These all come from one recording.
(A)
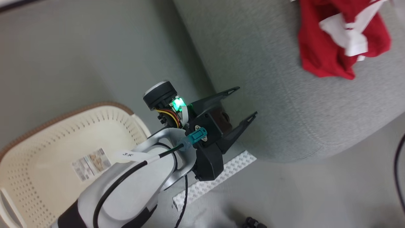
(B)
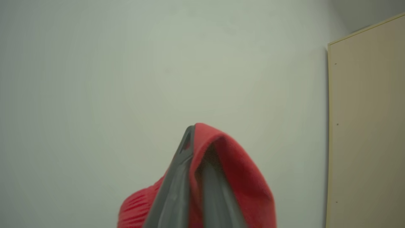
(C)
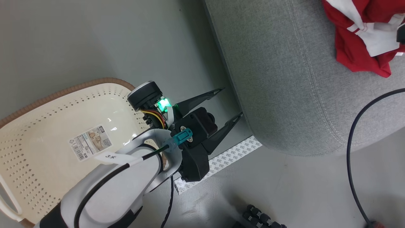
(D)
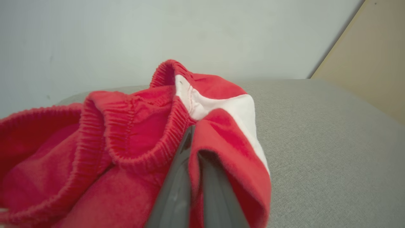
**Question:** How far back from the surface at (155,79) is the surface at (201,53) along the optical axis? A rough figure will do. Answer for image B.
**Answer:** Depth difference is 0.07 metres.

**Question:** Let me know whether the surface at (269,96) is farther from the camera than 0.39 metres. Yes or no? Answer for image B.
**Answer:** Yes.

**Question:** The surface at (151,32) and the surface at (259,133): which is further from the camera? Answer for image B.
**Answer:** The surface at (259,133) lies farther out.

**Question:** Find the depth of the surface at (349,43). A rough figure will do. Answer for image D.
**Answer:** Roughly 0.57 metres.

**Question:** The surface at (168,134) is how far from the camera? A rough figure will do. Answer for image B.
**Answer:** Close to 0.46 metres.

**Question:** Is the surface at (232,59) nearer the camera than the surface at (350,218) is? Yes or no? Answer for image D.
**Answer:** No.

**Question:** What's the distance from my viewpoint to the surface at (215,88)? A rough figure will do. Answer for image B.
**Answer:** Approximately 0.54 metres.

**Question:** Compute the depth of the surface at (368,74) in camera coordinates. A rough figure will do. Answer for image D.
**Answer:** I'd estimate 0.55 metres.

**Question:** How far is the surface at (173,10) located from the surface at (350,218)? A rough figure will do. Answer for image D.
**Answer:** 0.47 metres or so.

